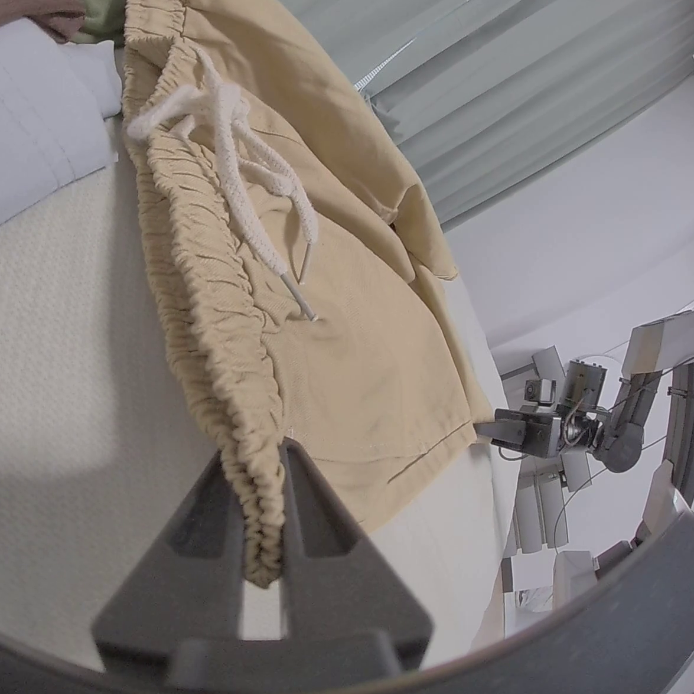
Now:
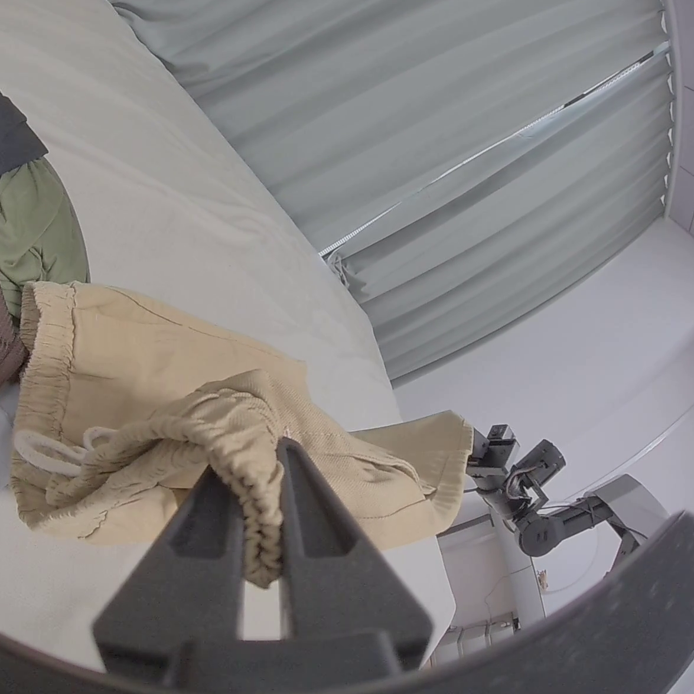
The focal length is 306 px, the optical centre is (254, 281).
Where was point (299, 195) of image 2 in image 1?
[315, 28]
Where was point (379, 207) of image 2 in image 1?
[405, 34]
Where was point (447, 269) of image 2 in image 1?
[482, 104]
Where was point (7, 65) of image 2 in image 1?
out of view
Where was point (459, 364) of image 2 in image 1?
[496, 210]
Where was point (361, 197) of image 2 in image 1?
[384, 24]
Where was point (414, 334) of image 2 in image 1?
[450, 178]
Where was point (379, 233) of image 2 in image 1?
[407, 65]
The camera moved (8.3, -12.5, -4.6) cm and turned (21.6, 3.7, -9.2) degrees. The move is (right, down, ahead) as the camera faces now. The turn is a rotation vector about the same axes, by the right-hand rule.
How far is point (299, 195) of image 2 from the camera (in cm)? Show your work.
In image 1: (315, 28)
Lens distortion: too large to triangulate
Estimated depth ≈ 124.7 cm
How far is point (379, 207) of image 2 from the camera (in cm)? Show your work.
In image 1: (405, 34)
Lens distortion: too large to triangulate
Estimated depth ≈ 126.1 cm
